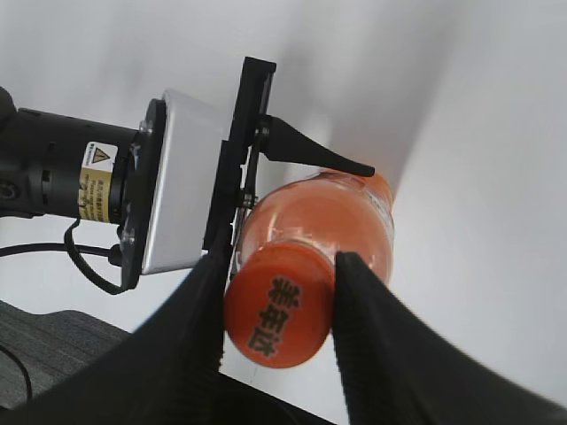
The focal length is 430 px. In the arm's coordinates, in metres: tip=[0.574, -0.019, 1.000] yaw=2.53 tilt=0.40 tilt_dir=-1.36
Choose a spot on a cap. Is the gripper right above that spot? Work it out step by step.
Cap: at (279, 305)
Going straight down, the gripper lands at: (281, 287)
Offset right in the picture ≈ 0.003 m
Offset up in the picture ≈ 0.000 m
Picture right, in the arm's axes = (cos(yaw), sin(yaw)) = (cos(2.53), sin(2.53)) = (-0.819, 0.574)
Picture up, in the arm's axes = (-sin(yaw), cos(yaw)) = (-0.574, -0.819)
Move = offset right * picture right + offset up * picture up = 0.003 * (-0.819, 0.574) + 0.000 * (-0.574, -0.819) = (-0.002, 0.002) m
Target = tip + move = (0.574, -0.019) + (-0.002, 0.002) = (0.572, -0.017) m
Distance to move = sqrt((-0.002)^2 + 0.002^2) = 0.003 m
Lined up (within 0.02 m)? 0.003 < 0.02, so yes
